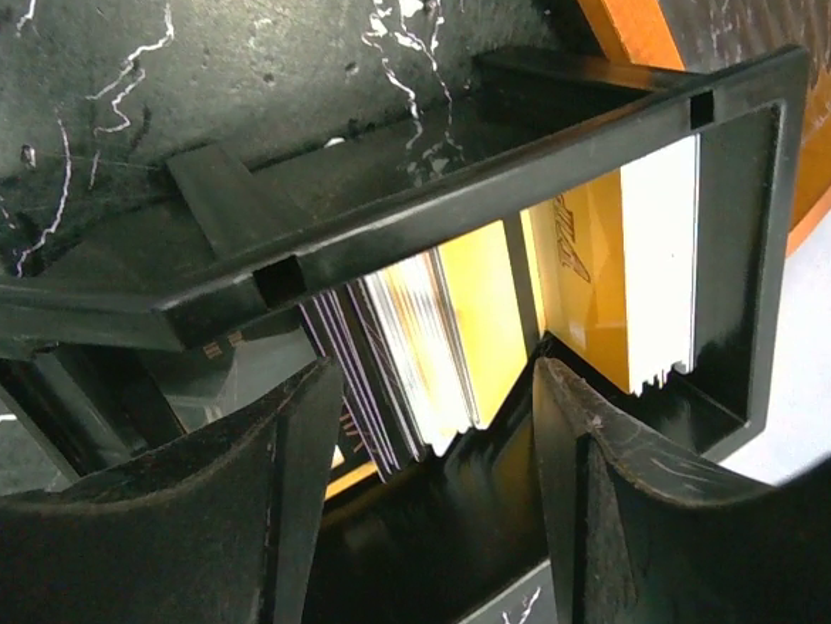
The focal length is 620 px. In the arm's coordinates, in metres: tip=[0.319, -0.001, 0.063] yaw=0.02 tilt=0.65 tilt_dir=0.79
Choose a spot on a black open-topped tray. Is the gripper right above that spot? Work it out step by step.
Black open-topped tray: at (514, 179)
Where the gripper would land: (396, 333)
Error right in the picture ~ 0.008 m
Error up in the picture ~ 0.051 m
Picture right, in the arm's axes = (cos(yaw), sin(yaw)) = (cos(0.02), sin(0.02)) = (1.000, 0.020)
Picture up, in the arm's axes = (-sin(yaw), cos(yaw)) = (-0.020, 1.000)
Move = error right * picture right + error up * picture up = 0.008 * (1.000, 0.020) + 0.051 * (-0.020, 1.000) = (0.007, 0.051) m
Target = tip + move = (0.319, -0.001) + (0.007, 0.051) = (0.326, 0.050) m
Length of the move = sqrt(0.007**2 + 0.051**2) = 0.051 m
Lined up (within 0.02 m)? 0.051 >= 0.02, so no
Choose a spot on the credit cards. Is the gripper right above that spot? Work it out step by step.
Credit cards: at (429, 341)
Where the gripper would land: (396, 333)
Error right in the picture ~ 0.011 m
Error up in the picture ~ -0.006 m
Picture right, in the arm's axes = (cos(yaw), sin(yaw)) = (cos(0.02), sin(0.02)) = (1.000, 0.020)
Picture up, in the arm's axes = (-sin(yaw), cos(yaw)) = (-0.020, 1.000)
Move = error right * picture right + error up * picture up = 0.011 * (1.000, 0.020) + (-0.006) * (-0.020, 1.000) = (0.011, -0.006) m
Target = tip + move = (0.319, -0.001) + (0.011, -0.006) = (0.330, -0.007) m
Length of the move = sqrt(0.011**2 + (-0.006)**2) = 0.013 m
Lined up (within 0.02 m)? 0.013 < 0.02, so yes
